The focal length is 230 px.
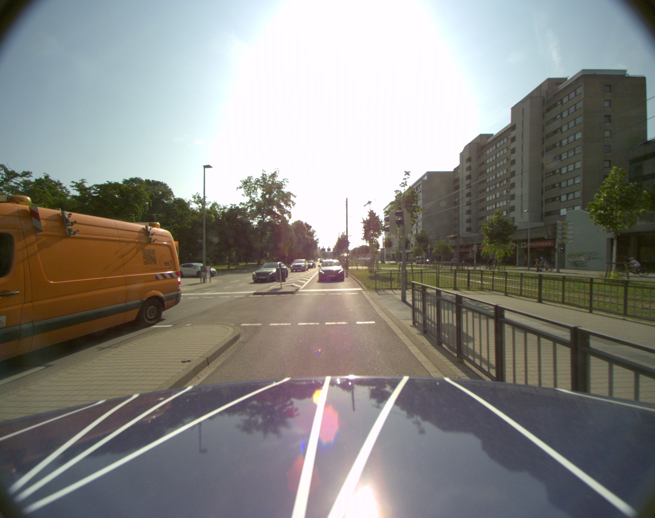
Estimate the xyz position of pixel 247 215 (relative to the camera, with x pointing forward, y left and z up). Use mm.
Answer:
(47510, 16720, 9413)

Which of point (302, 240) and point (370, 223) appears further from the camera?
point (302, 240)

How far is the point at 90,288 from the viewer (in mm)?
4316

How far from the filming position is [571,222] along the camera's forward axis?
28273 millimetres

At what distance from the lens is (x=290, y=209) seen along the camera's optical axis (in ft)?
174

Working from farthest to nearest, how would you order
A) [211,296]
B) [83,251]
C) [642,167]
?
[642,167] > [211,296] > [83,251]

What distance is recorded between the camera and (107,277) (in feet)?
15.4

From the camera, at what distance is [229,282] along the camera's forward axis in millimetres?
18622

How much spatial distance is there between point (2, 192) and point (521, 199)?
86.9 metres

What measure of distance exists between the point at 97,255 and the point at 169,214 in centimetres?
6833

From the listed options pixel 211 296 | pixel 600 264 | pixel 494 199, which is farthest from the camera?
pixel 494 199

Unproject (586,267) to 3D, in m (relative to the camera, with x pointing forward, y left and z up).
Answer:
(30.62, -34.31, -0.85)

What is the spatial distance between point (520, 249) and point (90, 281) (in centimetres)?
5561

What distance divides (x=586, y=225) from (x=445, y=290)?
35850 mm

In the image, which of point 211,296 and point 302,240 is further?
point 302,240

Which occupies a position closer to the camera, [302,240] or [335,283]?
[335,283]

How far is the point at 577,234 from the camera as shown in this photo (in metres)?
31.8

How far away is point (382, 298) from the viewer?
9181 millimetres

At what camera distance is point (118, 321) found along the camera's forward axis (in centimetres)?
486

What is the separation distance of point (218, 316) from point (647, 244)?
194 ft

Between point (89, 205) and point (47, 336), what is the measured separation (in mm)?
20610

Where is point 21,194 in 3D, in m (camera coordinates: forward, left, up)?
(24.99, 33.35, 7.30)

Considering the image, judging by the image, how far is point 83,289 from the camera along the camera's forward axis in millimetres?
4225
